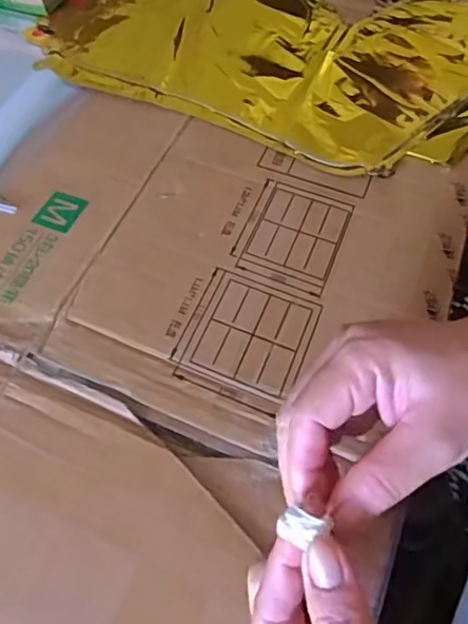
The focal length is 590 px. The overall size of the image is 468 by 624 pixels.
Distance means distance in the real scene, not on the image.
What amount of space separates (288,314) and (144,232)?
12.5cm

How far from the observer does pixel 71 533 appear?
361mm

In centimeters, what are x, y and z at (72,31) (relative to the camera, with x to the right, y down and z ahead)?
(-16.8, -29.3, 56.9)

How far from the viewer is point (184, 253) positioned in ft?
1.430

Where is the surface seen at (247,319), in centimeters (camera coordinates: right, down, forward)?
(1.0, 0.0, 41.1)

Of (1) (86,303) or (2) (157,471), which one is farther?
(1) (86,303)

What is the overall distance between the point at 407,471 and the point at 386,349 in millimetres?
47

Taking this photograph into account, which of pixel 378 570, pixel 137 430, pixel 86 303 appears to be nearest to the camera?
pixel 378 570

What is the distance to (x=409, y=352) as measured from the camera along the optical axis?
25.8cm

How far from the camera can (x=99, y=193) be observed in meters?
0.464

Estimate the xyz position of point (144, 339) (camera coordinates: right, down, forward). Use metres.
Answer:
(-0.058, 0.012, 0.408)

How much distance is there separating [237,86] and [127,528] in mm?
356

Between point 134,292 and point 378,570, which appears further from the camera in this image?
point 134,292

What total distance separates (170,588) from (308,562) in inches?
4.93

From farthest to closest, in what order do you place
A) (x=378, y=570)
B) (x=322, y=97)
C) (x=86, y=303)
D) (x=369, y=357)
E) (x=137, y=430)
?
(x=322, y=97)
(x=86, y=303)
(x=137, y=430)
(x=378, y=570)
(x=369, y=357)

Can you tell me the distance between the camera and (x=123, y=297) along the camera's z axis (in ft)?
1.385

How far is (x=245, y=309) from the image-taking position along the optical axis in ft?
1.358

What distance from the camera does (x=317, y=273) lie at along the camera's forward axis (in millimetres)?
425

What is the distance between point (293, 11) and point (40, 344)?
42.4 centimetres

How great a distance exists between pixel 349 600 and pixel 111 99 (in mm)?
430

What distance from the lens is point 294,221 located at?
445 mm

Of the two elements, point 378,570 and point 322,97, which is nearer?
point 378,570

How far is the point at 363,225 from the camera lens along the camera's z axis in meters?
0.441
